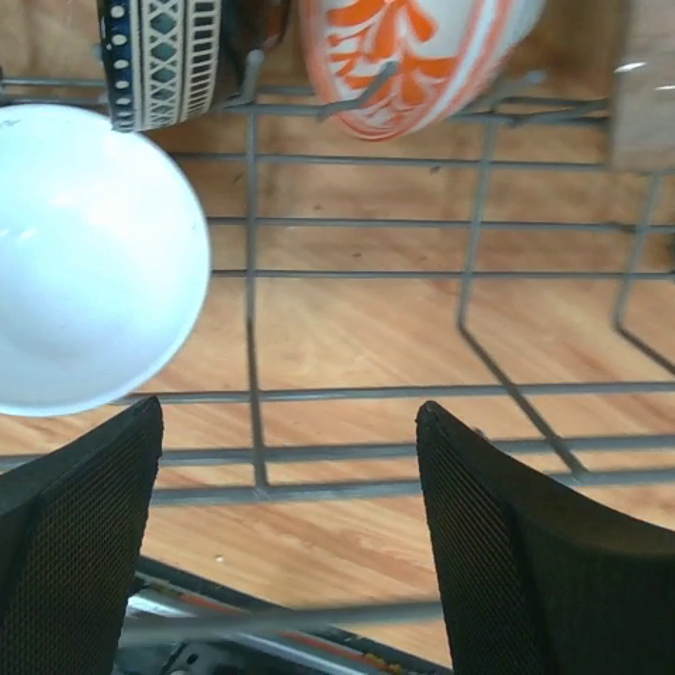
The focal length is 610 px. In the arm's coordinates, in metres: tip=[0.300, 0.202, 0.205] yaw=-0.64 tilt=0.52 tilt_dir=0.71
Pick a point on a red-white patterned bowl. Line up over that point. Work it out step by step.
Red-white patterned bowl: pixel (447, 38)
Going straight down, the gripper lands at: (257, 248)
Error right in the picture ≈ 0.056 m
Error up in the picture ≈ 0.090 m
Picture right, in the arm's axes = (cos(yaw), sin(yaw)) = (cos(-0.64), sin(-0.64)) = (0.802, -0.597)
Picture up, in the arm's axes = (-sin(yaw), cos(yaw)) = (0.597, 0.802)
Move = error right · picture right + error up · picture up = 0.056 · (0.802, -0.597) + 0.090 · (0.597, 0.802) = (0.099, 0.039) m
Goal = tip + move = (0.300, 0.202) + (0.099, 0.039) = (0.399, 0.241) m
Distance to move = √(0.099² + 0.039²) = 0.106 m
Lined up to begin with (within 0.02 m)? 0.106 ≥ 0.02, so no
